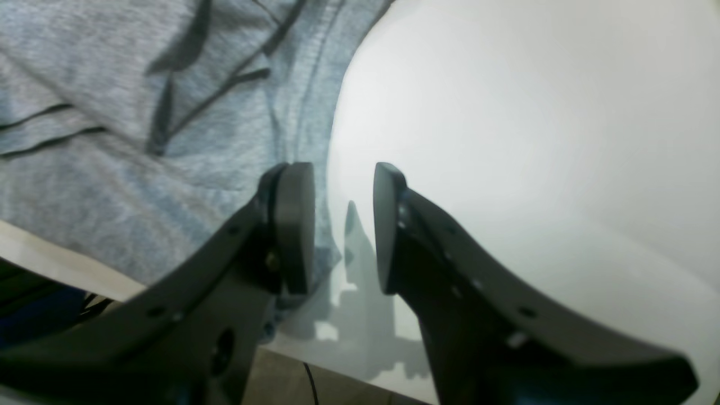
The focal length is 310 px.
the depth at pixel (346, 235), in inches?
7.1 in.
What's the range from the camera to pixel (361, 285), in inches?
7.3 in.
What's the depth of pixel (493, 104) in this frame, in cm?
17.9 cm.
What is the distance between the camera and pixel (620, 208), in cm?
19.5 cm.
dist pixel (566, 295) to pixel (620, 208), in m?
0.065 m.
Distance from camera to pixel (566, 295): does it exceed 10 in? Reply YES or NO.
NO.
